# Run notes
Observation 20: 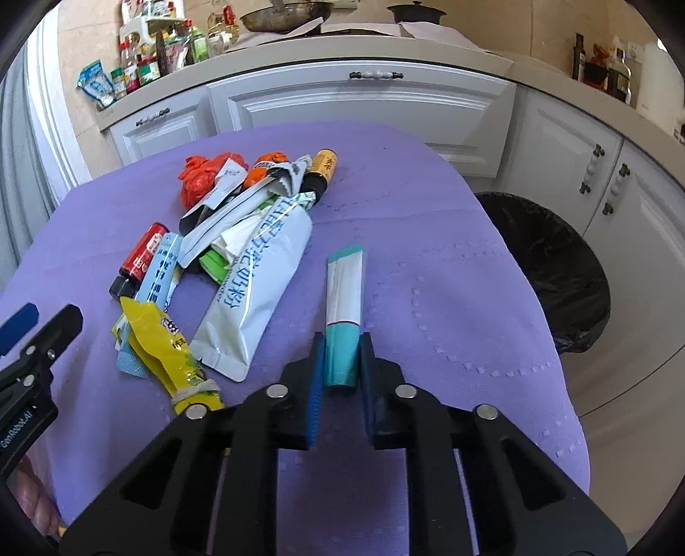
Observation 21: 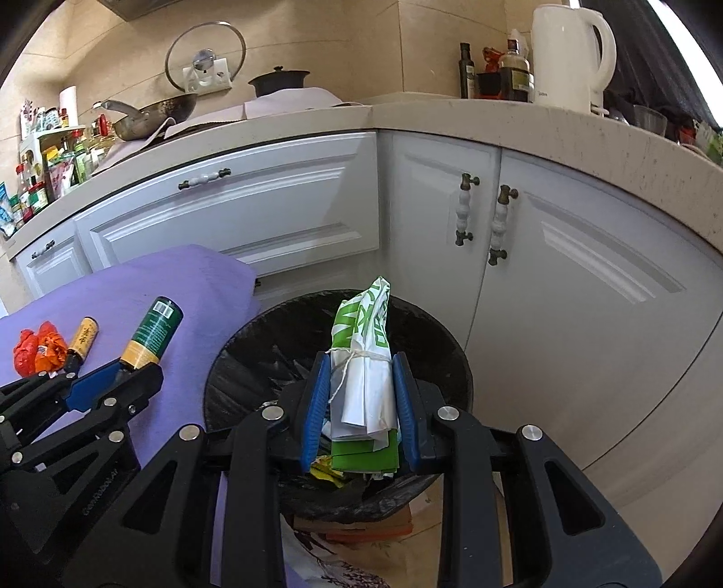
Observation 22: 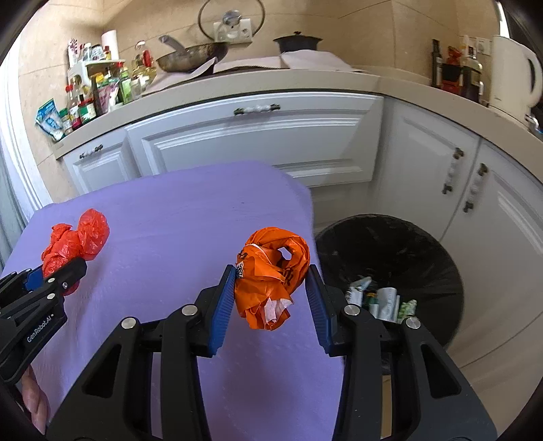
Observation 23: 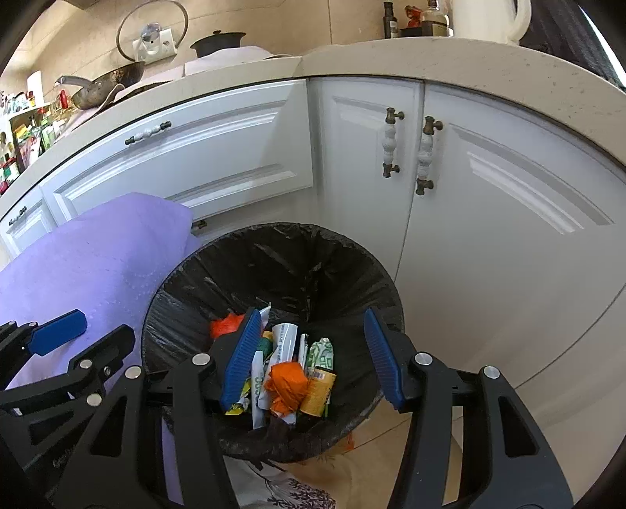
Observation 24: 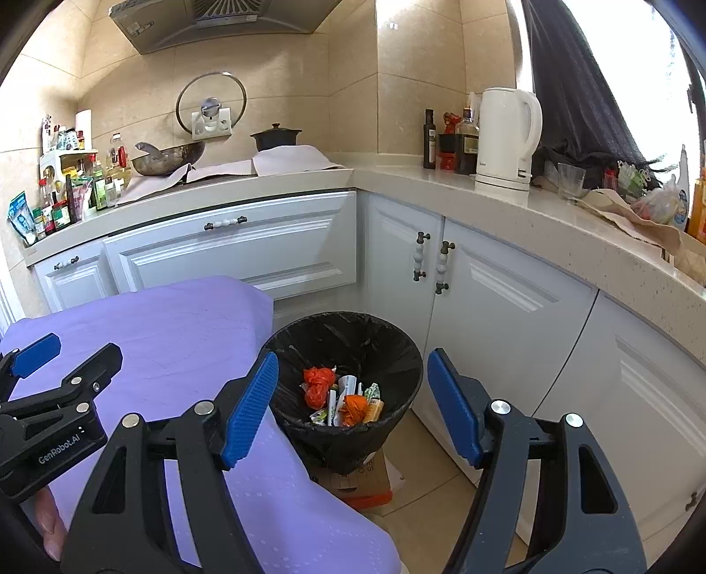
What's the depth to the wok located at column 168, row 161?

About 68.5 cm

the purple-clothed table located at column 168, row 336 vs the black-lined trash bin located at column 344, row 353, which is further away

The black-lined trash bin

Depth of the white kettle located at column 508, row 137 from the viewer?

About 48.9 cm

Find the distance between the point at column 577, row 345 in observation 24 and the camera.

About 29.1 cm

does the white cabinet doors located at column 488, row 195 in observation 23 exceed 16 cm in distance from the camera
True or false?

True

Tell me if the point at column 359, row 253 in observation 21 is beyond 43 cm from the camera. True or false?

True

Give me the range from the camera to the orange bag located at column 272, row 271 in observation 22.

About 10.6 cm

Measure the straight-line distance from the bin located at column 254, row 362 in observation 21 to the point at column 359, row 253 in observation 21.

About 50.6 cm

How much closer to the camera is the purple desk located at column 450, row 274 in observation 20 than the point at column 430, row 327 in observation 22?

6.4 cm

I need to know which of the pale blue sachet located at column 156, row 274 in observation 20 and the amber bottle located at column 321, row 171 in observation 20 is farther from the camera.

The amber bottle

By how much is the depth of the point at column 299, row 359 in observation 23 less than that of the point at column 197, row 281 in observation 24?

25.4 cm

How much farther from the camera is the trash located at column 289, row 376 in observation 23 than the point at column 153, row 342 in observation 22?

13.8 cm

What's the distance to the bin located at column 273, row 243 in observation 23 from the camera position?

About 32.3 cm

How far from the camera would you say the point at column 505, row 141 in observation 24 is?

About 49.8 cm

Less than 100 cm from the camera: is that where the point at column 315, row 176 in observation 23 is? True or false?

True

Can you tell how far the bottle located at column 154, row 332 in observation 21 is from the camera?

About 13.1 cm

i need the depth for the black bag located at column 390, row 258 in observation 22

About 36.1 cm

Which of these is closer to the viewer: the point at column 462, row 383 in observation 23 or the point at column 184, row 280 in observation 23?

The point at column 462, row 383 in observation 23

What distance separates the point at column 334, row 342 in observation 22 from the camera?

About 6.4 cm

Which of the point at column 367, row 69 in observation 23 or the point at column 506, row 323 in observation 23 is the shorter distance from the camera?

The point at column 506, row 323 in observation 23

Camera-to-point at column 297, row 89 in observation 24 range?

About 103.2 cm

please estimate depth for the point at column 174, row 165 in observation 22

About 55.1 cm

